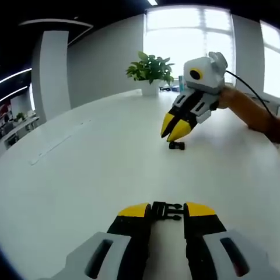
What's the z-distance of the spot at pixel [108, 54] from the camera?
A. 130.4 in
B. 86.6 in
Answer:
B.
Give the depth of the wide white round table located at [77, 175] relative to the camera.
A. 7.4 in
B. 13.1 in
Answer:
A.
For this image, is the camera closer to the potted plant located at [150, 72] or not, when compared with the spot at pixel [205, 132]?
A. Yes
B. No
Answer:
B.
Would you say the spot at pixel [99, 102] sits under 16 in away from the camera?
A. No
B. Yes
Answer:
A.
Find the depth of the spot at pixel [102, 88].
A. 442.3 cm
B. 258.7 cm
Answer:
B.
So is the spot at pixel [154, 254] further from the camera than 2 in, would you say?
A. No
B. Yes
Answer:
B.
